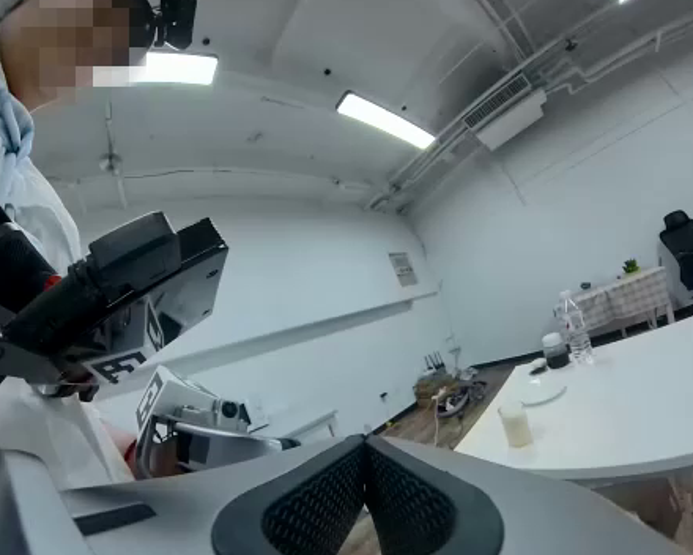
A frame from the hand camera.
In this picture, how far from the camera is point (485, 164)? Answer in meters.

2.98 meters, roughly.

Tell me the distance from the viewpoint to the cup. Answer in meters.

The cup sits about 0.32 meters away.

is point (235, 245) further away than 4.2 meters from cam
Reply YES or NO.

NO.

